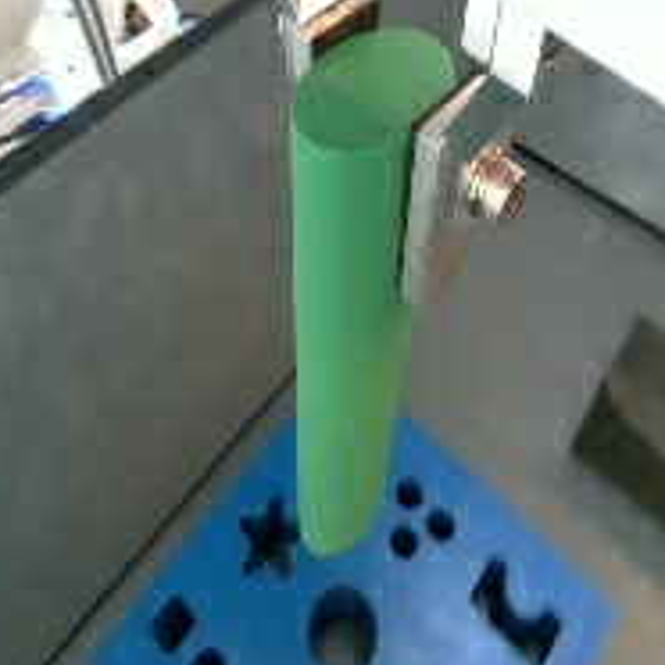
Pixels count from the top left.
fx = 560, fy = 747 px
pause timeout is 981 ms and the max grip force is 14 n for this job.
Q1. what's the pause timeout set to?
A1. 981 ms

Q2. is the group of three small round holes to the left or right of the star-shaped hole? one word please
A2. right

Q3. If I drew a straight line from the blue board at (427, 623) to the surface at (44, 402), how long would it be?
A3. 11 inches.

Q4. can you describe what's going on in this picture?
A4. a gripper is holding a long green cylinder upright over a blue board with cutouts of different shapes, including a star and some round holes. there's a plain dark grey panel on the left and a dark blocky object off to the right.

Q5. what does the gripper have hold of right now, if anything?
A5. it's holding a green cylinder.

